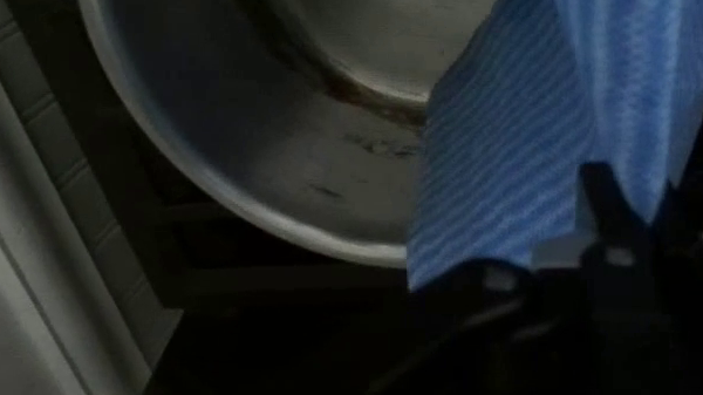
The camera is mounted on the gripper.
Prompt: Would you say the surface at (56,250) or the surface at (144,141) is farther from the camera?
Response: the surface at (56,250)

Prompt: If I'm looking through this camera, how far away is the surface at (635,76)? I need it in metres.
Response: 0.155 metres

Prompt: depth from camera for the surface at (462,15)
I need it in metres.
Response: 0.290 metres

Prompt: The surface at (144,141) and the surface at (304,219): distance? I need it in metres.
Response: 0.135 metres

